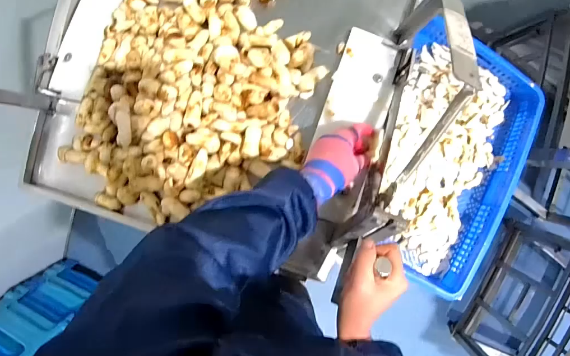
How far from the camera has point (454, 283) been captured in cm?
70.7

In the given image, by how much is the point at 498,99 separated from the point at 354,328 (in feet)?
2.406

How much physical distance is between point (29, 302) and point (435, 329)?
1.581 m

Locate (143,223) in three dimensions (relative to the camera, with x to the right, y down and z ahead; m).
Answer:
(-0.220, 0.064, 0.505)

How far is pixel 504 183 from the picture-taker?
710 mm

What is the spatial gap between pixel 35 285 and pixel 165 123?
0.929m

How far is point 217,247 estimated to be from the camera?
32.2cm

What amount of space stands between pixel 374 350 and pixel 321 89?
0.386 m

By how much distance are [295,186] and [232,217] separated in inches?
3.00

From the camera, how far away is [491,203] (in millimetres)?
729

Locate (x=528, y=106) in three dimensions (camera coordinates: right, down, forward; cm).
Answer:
(63.4, -22.9, 74.1)

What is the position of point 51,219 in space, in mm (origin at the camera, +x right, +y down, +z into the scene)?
(-867, 106, 1068)

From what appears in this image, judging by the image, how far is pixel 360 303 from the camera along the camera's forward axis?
0.341m

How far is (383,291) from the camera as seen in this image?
1.105 feet

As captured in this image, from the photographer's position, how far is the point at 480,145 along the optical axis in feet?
2.431

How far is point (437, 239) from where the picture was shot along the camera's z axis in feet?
2.470

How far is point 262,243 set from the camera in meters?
0.354
